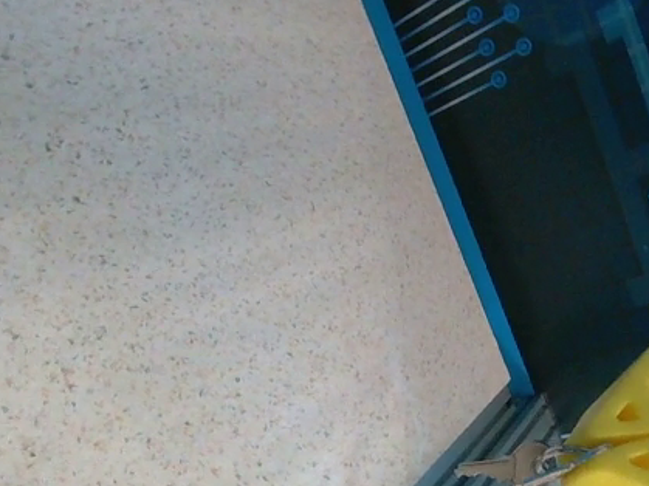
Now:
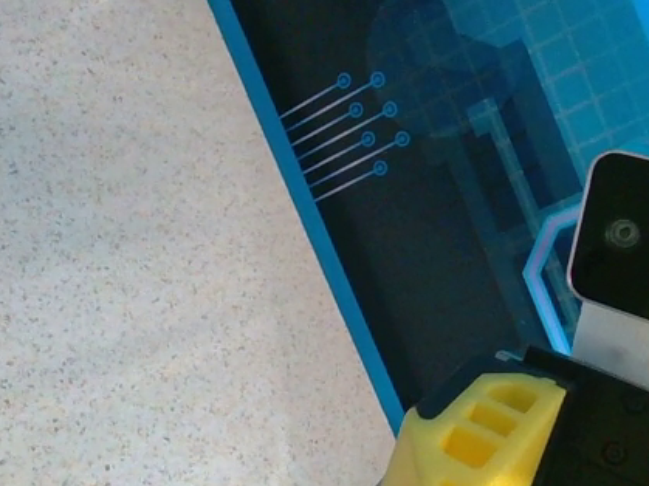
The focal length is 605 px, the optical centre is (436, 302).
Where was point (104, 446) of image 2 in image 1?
[234, 359]
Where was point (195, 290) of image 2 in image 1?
[314, 207]
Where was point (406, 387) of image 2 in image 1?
[516, 311]
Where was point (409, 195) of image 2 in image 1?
[529, 109]
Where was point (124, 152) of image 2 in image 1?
[244, 65]
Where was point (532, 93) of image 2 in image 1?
out of view
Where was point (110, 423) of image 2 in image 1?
[239, 337]
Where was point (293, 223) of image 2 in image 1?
[407, 139]
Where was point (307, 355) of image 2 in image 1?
[420, 275]
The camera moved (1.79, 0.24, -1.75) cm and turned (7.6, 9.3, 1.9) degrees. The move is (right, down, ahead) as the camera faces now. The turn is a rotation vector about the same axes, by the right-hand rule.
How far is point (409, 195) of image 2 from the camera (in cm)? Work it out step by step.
Match in image 1: (529, 109)
Lens distortion: small
Without the rotation = (529, 109) rotated by (-7.6, -9.3, -1.9) degrees = (424, 195)
Parallax in x = 424 - 409 = 15 px
Pixels from centre = 424 - 436 = -12 px
Depth = (focal length * move right - pixels from centre * move ahead) / parallax = (605 * 1.79 - (-12) * (-1.75)) / 15 = (1082.95 - 21) / 15 = 1061.95 / 15 = 70.8 cm
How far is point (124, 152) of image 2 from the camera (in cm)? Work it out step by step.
Match in image 1: (244, 65)
Lens distortion: small
Without the rotation = (244, 65) rotated by (-7.6, -9.3, -1.9) degrees = (133, 149)
Parallax in x = 133 - 124 = 9 px, too small to triangulate
Depth by eye ~ 48.6 cm
